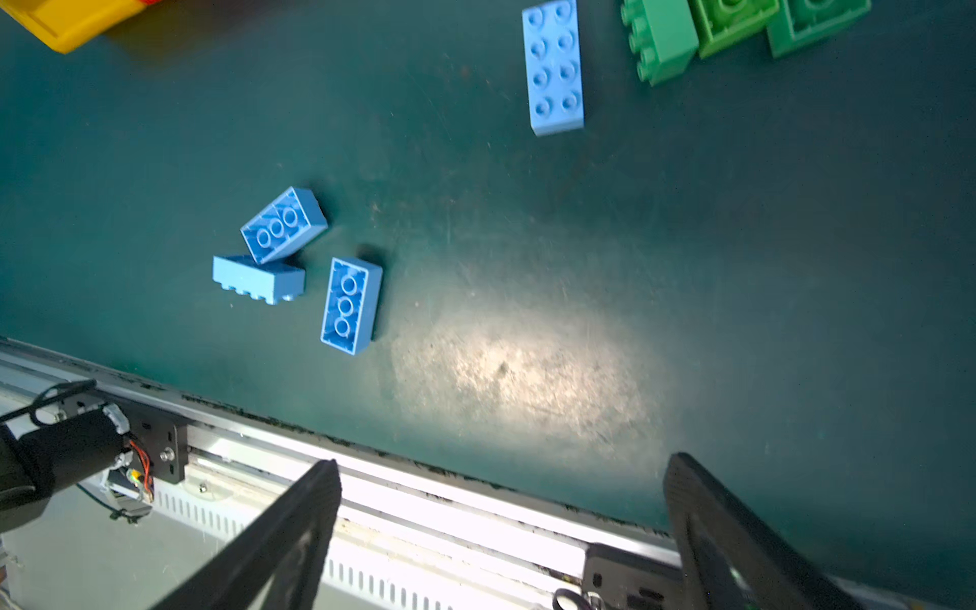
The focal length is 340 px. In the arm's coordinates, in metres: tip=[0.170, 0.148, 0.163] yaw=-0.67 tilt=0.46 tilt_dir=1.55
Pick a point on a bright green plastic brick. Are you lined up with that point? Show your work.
Bright green plastic brick: pixel (659, 20)
Going straight down, the gripper lands at: (548, 339)
Offset right in the image ≈ 0.058 m
Offset up in the image ≈ 0.168 m
Image right, in the arm's axes = (cos(yaw), sin(yaw)) = (cos(-0.67), sin(-0.67)) = (0.784, -0.621)
Image up, in the arm's axes = (-sin(yaw), cos(yaw)) = (0.621, 0.784)
Move = offset right · image right + offset up · image up = 0.058 · (0.784, -0.621) + 0.168 · (0.621, 0.784) = (0.150, 0.096) m
New position = tip + move = (0.170, 0.148) + (0.150, 0.096) = (0.320, 0.244) m
Length of the move = √(0.150² + 0.096²) = 0.178 m
Lined up (within 0.02 m)? 0.178 ≥ 0.02, so no
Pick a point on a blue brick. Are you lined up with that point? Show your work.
Blue brick: pixel (357, 276)
Going straight down, the gripper lands at: (548, 339)
Offset right in the image ≈ -0.141 m
Offset up in the image ≈ 0.040 m
Image right, in the arm's axes = (cos(yaw), sin(yaw)) = (cos(-0.67), sin(-0.67)) = (0.784, -0.621)
Image up, in the arm's axes = (-sin(yaw), cos(yaw)) = (0.621, 0.784)
Move = offset right · image right + offset up · image up = -0.141 · (0.784, -0.621) + 0.040 · (0.621, 0.784) = (-0.086, 0.119) m
New position = tip + move = (0.170, 0.148) + (-0.086, 0.119) = (0.084, 0.267) m
Length of the move = √((-0.086)² + 0.119²) = 0.147 m
Lined up (within 0.02 m)? 0.147 ≥ 0.02, so no
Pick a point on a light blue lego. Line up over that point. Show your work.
Light blue lego: pixel (290, 223)
Going straight down, the gripper lands at: (548, 339)
Offset right in the image ≈ -0.198 m
Offset up in the image ≈ 0.078 m
Image right, in the arm's axes = (cos(yaw), sin(yaw)) = (cos(-0.67), sin(-0.67)) = (0.784, -0.621)
Image up, in the arm's axes = (-sin(yaw), cos(yaw)) = (0.621, 0.784)
Move = offset right · image right + offset up · image up = -0.198 · (0.784, -0.621) + 0.078 · (0.621, 0.784) = (-0.107, 0.184) m
New position = tip + move = (0.170, 0.148) + (-0.107, 0.184) = (0.063, 0.332) m
Length of the move = √((-0.107)² + 0.184²) = 0.213 m
Lined up to begin with (within 0.02 m)? 0.213 ≥ 0.02, so no
